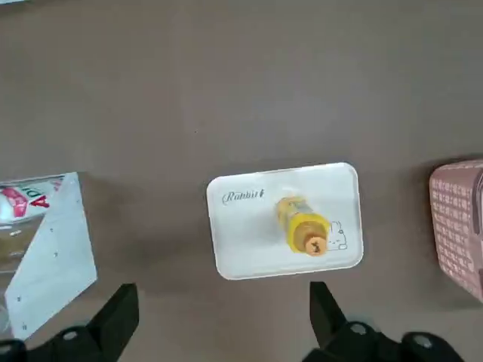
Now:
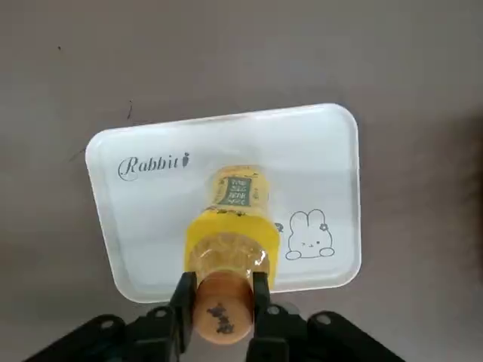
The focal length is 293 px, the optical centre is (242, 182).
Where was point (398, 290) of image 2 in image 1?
[386, 270]
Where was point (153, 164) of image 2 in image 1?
[243, 195]
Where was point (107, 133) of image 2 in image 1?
[219, 178]
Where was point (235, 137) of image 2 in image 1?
[290, 180]
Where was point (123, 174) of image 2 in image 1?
[225, 201]
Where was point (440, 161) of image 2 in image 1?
[403, 193]
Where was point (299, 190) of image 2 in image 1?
[326, 210]
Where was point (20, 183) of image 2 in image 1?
[164, 207]
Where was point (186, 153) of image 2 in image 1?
[262, 189]
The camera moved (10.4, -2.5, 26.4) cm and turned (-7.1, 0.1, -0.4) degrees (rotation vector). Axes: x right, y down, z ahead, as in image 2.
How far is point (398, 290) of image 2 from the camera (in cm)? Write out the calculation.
In image 1: (386, 270)
Lens distortion: small
Corrected for the turn = (386, 270) rotated by (7.1, -0.1, 0.4) degrees = (381, 233)
Disparity in y = 233 - 290 = -57 px
Pixels from centre = 233 - 182 = 51 px
Depth = (focal length * move down - pixels from centre * move ahead) / disparity = (293 * (-2.5) - 51 * 26.4) / (-57) = (-732.5 - 1346.4) / (-57) = -2078.9 / (-57) = 36.5 cm
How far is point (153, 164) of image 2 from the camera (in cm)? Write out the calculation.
In image 1: (243, 195)
Lens distortion: small
Corrected for the turn = (243, 195) rotated by (7.1, -0.1, 0.4) degrees = (243, 159)
Disparity in x = 243 - 153 = 90 px
Pixels from centre = 243 - 242 = 1 px
Depth = (focal length * move right - pixels from centre * move ahead) / disparity = (293 * 10.4 - 1 * 26.4) / 90 = (3047.2 - 26.4) / 90 = 3020.8 / 90 = 33.6 cm
